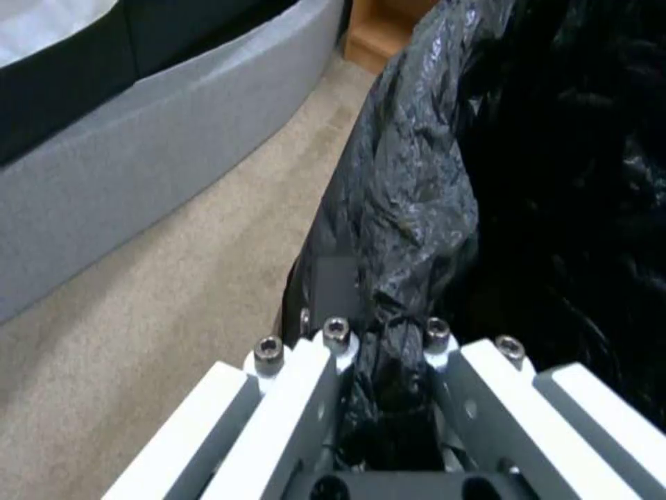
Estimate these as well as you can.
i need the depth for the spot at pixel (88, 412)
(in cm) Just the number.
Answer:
43.1
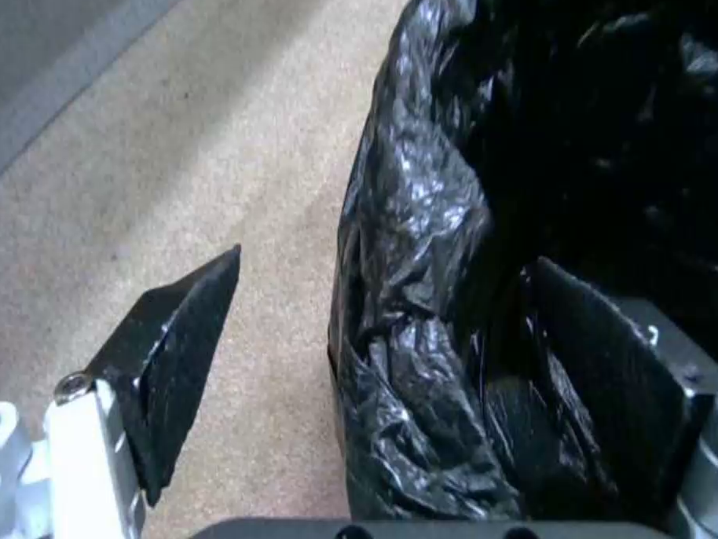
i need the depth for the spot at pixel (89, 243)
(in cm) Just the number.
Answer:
36.5
